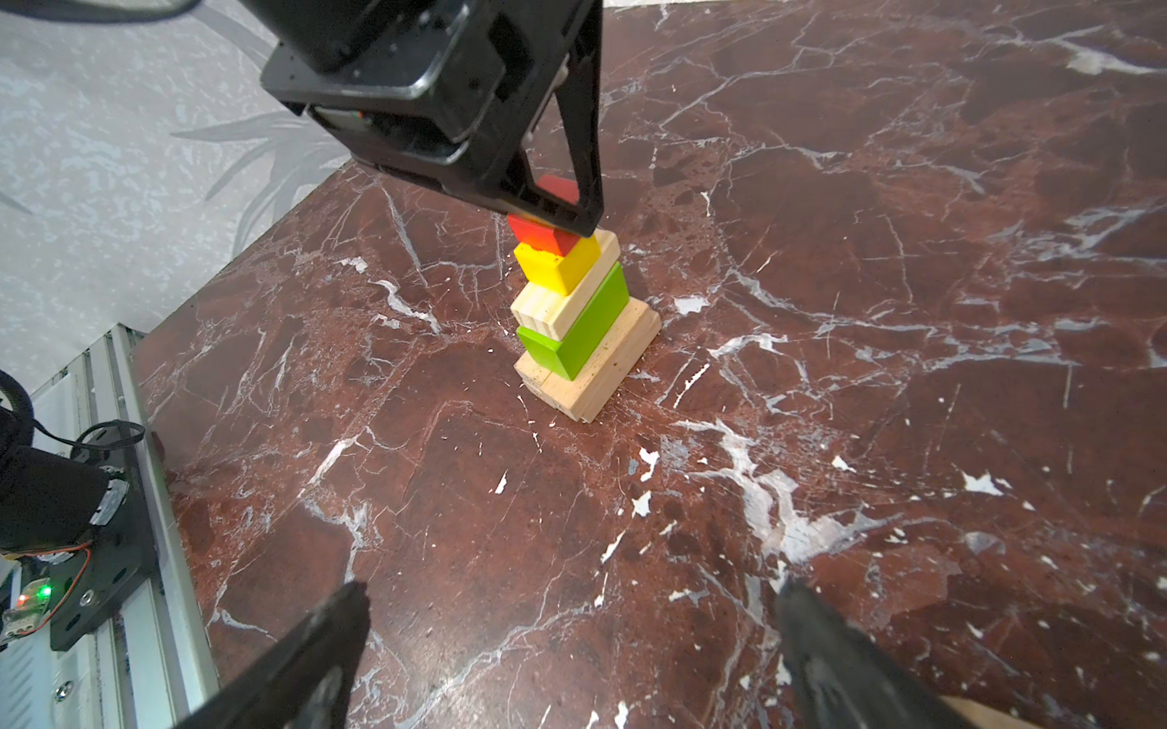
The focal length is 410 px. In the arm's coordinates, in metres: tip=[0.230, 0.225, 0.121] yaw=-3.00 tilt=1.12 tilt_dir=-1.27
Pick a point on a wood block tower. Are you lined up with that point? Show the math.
Wood block tower: pixel (572, 317)
Spot straight below the gripper: (646, 641)
Gap right in the picture ≈ -0.011 m
Gap up in the picture ≈ 0.125 m
Picture right, in the arm's axes = (cos(yaw), sin(yaw)) = (cos(-3.00), sin(-3.00)) = (-0.990, -0.141)
Picture up, in the arm's axes = (-sin(yaw), cos(yaw)) = (0.141, -0.990)
Move = gap right × picture right + gap up × picture up = -0.011 × (-0.990, -0.141) + 0.125 × (0.141, -0.990) = (0.029, -0.122) m
Goal = tip + move = (0.230, 0.225) + (0.029, -0.122) = (0.259, 0.103) m
Length of the move = √(0.029² + (-0.122)²) = 0.125 m
Lined up (within 0.02 m)? 0.125 ≥ 0.02, so no
